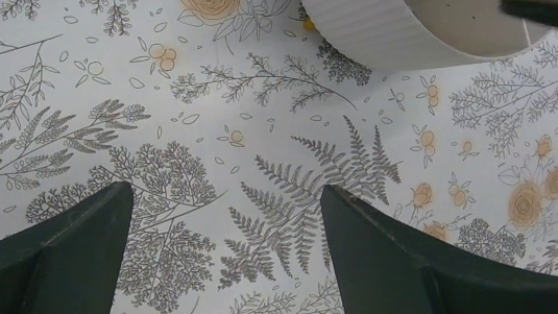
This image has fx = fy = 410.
The axial distance from the jaws to the floral table cover located at (102, 35) is 113 millimeters.
In this image, the floral table cover located at (102, 35) sits on the gripper's left.
